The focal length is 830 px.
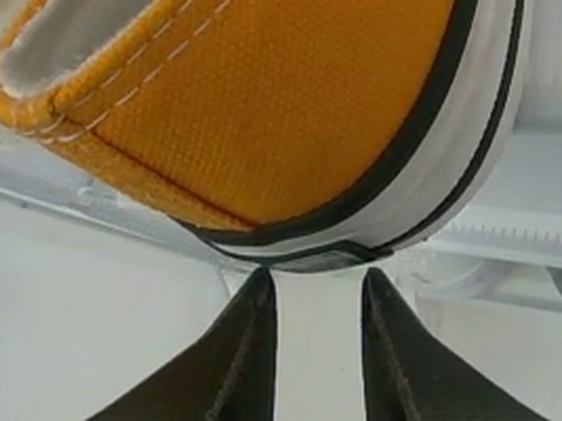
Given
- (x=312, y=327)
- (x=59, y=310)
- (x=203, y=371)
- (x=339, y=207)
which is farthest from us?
(x=59, y=310)

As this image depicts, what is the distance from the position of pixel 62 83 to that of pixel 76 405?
552 mm

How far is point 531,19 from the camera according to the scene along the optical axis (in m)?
0.14

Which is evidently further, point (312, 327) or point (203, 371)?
point (312, 327)

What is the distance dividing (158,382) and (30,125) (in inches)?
1.27

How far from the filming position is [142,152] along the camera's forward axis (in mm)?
99

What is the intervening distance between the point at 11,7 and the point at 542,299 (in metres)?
0.35

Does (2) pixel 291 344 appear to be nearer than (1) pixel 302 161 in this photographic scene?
No

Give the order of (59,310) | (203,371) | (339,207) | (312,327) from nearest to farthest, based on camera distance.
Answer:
(203,371), (339,207), (312,327), (59,310)

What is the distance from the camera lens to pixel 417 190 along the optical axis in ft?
0.41

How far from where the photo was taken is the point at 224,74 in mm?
101

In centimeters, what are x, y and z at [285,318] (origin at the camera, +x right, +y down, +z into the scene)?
(0.3, 6.9, 53.4)

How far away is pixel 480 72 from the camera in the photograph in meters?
0.12

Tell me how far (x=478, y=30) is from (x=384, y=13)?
0.02 metres

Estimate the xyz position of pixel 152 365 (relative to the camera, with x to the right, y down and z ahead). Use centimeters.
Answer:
(-8.8, 10.7, 58.2)

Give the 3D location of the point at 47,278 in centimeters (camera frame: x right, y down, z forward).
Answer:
(-18.2, 5.3, 65.6)

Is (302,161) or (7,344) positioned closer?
(302,161)

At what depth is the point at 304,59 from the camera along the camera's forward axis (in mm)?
106

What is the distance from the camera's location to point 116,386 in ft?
1.95

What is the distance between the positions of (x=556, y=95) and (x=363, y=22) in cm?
4.7

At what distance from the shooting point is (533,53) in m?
0.14

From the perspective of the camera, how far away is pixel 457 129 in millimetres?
123
